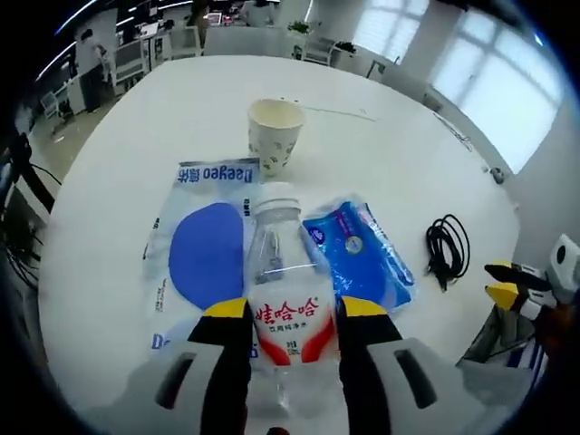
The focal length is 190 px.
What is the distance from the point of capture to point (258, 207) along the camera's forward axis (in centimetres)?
12.1

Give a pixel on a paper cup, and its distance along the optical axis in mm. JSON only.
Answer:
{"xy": [274, 130], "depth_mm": 176}

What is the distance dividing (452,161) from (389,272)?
0.65 m

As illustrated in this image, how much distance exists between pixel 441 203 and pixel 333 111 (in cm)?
33.0

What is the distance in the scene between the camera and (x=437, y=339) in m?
0.16

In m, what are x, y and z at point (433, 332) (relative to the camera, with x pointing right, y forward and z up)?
(0.185, 0.170, -0.156)

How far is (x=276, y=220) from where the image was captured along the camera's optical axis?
0.11m

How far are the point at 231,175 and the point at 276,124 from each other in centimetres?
7.4

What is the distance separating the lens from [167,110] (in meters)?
0.29

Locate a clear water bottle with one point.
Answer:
(284,272)

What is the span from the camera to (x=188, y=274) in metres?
0.15

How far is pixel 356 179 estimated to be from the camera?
28.2 centimetres

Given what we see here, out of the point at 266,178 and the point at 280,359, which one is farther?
the point at 266,178

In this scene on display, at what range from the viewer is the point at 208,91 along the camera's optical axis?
0.35 metres

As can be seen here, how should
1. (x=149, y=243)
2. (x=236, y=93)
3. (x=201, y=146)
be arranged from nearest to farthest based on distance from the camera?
(x=149, y=243), (x=201, y=146), (x=236, y=93)

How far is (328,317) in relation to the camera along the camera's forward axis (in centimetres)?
9.2

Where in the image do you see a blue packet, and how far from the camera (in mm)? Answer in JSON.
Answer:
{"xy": [358, 249], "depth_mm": 195}

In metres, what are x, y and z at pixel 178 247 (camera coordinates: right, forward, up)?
(-0.110, 0.155, -0.030)

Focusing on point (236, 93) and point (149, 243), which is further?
point (236, 93)

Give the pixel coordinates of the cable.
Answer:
(447, 246)

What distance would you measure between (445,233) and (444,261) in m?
0.09
